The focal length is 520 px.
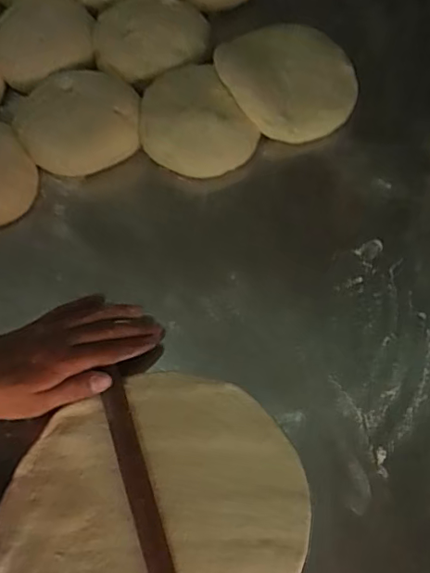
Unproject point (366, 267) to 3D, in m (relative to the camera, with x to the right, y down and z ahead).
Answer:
(0.157, -0.018, 0.528)

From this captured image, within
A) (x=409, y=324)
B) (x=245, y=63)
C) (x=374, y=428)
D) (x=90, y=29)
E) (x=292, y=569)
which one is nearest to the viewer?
(x=292, y=569)

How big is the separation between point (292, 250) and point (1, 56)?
435 mm

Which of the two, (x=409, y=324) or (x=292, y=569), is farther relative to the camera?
(x=409, y=324)

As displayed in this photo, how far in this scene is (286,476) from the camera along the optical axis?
1.439 ft

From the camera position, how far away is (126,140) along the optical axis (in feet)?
2.026

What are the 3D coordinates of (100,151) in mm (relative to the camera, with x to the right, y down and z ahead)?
(-120, -140, 614)

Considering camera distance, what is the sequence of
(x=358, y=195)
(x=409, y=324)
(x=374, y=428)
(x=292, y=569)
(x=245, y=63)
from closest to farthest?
1. (x=292, y=569)
2. (x=374, y=428)
3. (x=409, y=324)
4. (x=358, y=195)
5. (x=245, y=63)

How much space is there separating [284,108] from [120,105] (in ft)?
0.595

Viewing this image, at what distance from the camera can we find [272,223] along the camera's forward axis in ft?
1.900

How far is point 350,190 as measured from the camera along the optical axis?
57.7 cm

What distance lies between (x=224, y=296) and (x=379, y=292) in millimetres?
159

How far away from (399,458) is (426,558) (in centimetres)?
8.8

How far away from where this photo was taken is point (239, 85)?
0.618 metres

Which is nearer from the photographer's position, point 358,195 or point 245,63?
point 358,195

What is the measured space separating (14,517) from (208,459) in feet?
0.568

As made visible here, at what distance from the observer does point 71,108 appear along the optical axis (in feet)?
2.119

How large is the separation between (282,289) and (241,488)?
20.5 centimetres

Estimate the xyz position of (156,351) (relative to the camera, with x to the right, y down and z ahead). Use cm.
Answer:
(-5.7, 6.7, 52.0)

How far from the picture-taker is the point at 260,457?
17.70 inches

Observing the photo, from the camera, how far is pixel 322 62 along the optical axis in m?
0.632

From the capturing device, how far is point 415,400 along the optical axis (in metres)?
0.452

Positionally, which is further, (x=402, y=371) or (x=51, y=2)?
(x=51, y=2)
